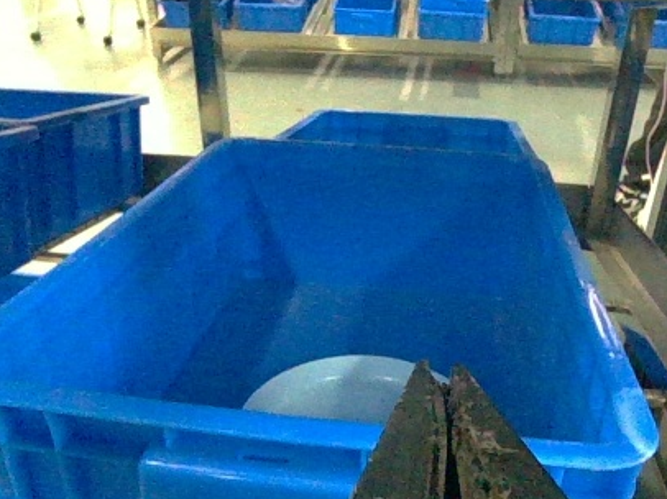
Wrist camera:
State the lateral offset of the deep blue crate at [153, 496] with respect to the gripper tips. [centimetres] left 10.2 cm
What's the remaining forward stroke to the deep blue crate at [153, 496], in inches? 4.0 in
